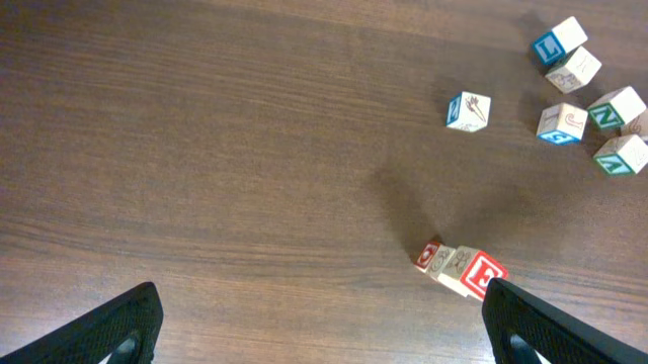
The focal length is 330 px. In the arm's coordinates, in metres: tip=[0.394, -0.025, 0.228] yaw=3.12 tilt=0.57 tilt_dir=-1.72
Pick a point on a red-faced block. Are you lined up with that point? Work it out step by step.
Red-faced block: pixel (484, 269)
Going straight down, the gripper lands at: (303, 243)
Error right in the image ≈ 0.136 m
Error up in the image ≈ -0.014 m
Image right, in the arm's axes = (cos(yaw), sin(yaw)) = (cos(3.12), sin(3.12)) = (-1.000, 0.022)
Image up, in the arm's axes = (-sin(yaw), cos(yaw)) = (-0.022, -1.000)
Move = error right · image right + error up · image up = 0.136 · (-1.000, 0.022) + (-0.014) · (-0.022, -1.000) = (-0.136, 0.017) m
Target = tip + move = (0.394, -0.025) + (-0.136, 0.017) = (0.258, -0.008) m
Length of the move = √((-0.136)² + 0.017²) = 0.137 m
Lined up (within 0.02 m)? 0.137 ≥ 0.02, so no
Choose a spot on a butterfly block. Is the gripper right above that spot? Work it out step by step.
Butterfly block: pixel (469, 110)
Going straight down, the gripper lands at: (303, 243)
Error right in the image ≈ 0.161 m
Error up in the image ≈ 0.132 m
Image right, in the arm's axes = (cos(yaw), sin(yaw)) = (cos(3.12), sin(3.12)) = (-1.000, 0.022)
Image up, in the arm's axes = (-sin(yaw), cos(yaw)) = (-0.022, -1.000)
Move = error right · image right + error up · image up = 0.161 · (-1.000, 0.022) + 0.132 · (-0.022, -1.000) = (-0.164, -0.128) m
Target = tip + move = (0.394, -0.025) + (-0.164, -0.128) = (0.230, -0.153) m
Length of the move = √((-0.164)² + (-0.128)²) = 0.208 m
Lined up (within 0.02 m)? 0.208 ≥ 0.02, so no
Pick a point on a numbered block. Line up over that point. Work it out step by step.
Numbered block: pixel (565, 36)
Going straight down, the gripper lands at: (303, 243)
Error right in the image ≈ 0.269 m
Error up in the image ≈ 0.216 m
Image right, in the arm's axes = (cos(yaw), sin(yaw)) = (cos(3.12), sin(3.12)) = (-1.000, 0.022)
Image up, in the arm's axes = (-sin(yaw), cos(yaw)) = (-0.022, -1.000)
Move = error right · image right + error up · image up = 0.269 · (-1.000, 0.022) + 0.216 · (-0.022, -1.000) = (-0.274, -0.210) m
Target = tip + move = (0.394, -0.025) + (-0.274, -0.210) = (0.120, -0.235) m
Length of the move = √((-0.274)² + (-0.210)²) = 0.345 m
Lined up before moving (within 0.02 m)? 0.345 ≥ 0.02, so no
